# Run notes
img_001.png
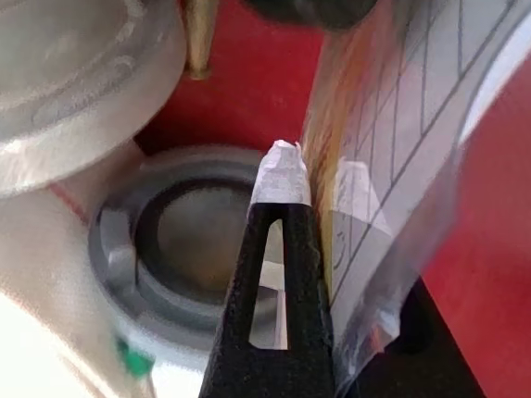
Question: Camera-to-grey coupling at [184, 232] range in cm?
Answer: 24.8 cm

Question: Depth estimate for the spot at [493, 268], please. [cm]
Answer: 29.0 cm

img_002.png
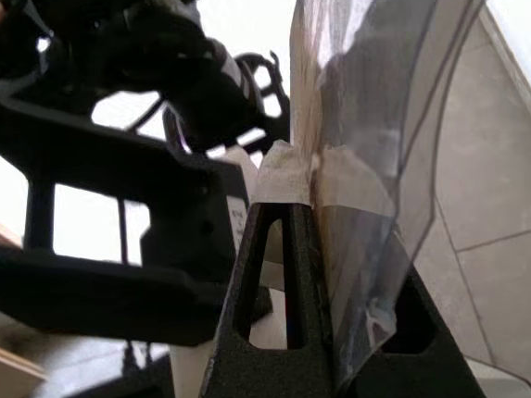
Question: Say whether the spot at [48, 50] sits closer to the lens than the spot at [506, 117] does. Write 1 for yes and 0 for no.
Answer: 1

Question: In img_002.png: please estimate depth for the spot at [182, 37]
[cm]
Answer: 53.4 cm

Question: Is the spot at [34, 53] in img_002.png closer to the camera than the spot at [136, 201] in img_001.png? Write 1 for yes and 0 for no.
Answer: 0

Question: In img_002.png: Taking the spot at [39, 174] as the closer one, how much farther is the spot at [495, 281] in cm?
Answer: 111.4 cm

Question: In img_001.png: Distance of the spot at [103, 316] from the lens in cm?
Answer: 24.6 cm

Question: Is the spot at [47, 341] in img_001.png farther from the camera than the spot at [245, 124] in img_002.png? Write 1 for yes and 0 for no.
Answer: 0

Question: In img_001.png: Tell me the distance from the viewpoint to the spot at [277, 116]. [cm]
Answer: 26.8 cm

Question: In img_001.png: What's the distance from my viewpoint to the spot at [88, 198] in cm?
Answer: 24.6 cm

